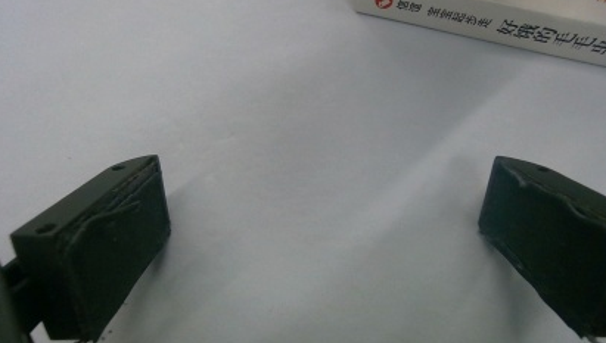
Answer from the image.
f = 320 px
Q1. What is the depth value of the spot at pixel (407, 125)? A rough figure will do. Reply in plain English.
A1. I'd estimate 11 centimeters.

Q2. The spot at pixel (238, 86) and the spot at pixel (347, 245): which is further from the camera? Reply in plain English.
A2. That would be the spot at pixel (238, 86).

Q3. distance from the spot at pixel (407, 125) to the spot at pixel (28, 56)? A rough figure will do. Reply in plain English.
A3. Best guess: 14 centimeters.

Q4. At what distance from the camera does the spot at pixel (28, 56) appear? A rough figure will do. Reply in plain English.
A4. Depth: 12 centimeters.

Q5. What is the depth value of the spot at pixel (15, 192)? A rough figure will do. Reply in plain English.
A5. Close to 10 centimeters.

